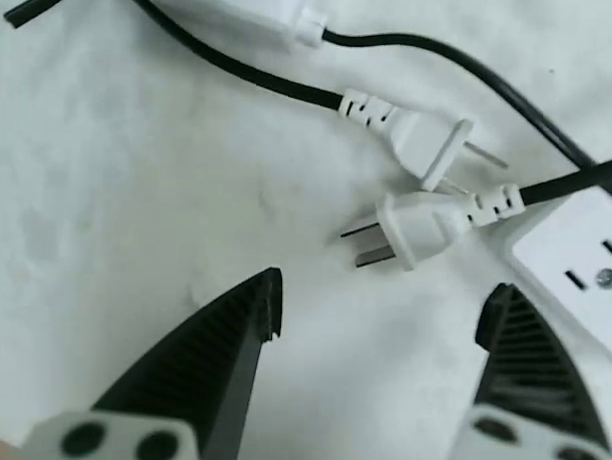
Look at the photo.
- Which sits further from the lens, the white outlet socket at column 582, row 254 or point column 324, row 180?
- I think point column 324, row 180.
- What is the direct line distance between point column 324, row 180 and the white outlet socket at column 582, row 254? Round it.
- My estimate is 8 centimeters.
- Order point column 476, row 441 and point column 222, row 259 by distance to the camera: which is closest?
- Going with point column 476, row 441.
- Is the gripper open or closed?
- Open
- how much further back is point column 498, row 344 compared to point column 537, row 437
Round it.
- Roughly 3 centimeters.
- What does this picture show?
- Two white plugs on black cords lie on a pale surface beside a white outlet block, with the black jaws of a gripper in the foreground.
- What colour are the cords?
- Black
